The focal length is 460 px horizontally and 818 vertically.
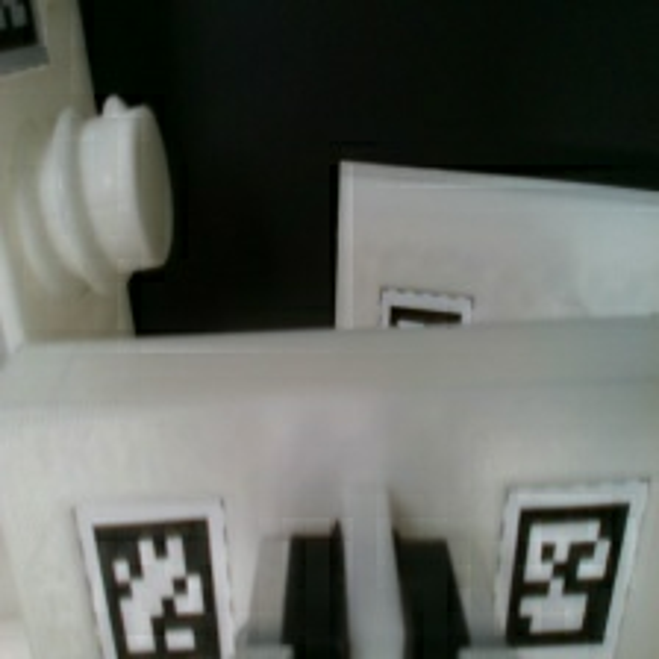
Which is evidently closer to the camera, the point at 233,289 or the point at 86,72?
the point at 86,72

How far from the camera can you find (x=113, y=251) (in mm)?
96

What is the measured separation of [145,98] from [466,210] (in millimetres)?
91

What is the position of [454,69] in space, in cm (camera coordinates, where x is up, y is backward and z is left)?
(3.9, -12.6, -3.3)

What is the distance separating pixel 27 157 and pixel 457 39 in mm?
102

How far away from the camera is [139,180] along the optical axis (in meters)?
0.095

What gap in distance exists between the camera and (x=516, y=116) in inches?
5.06

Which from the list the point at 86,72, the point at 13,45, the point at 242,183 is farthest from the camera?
the point at 242,183

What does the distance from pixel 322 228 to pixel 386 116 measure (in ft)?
0.084

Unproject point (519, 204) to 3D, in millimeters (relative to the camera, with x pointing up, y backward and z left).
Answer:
(19, -132, -52)

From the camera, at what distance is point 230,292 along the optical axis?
5.55 inches

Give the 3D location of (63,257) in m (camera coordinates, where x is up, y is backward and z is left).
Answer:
(0.008, -0.096, 0.056)

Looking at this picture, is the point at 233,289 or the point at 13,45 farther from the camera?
the point at 233,289

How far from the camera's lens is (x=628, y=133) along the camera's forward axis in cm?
12.9

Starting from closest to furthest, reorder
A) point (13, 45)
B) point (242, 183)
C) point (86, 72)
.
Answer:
point (13, 45) → point (86, 72) → point (242, 183)

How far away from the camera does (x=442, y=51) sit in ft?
0.411

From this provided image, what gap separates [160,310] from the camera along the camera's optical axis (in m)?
0.143

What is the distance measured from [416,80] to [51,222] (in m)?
0.090

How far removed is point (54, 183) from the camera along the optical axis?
0.091m

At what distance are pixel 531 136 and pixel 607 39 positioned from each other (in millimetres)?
23

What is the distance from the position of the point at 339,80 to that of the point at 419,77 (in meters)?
0.022

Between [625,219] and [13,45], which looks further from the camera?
[625,219]

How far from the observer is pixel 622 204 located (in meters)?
0.131
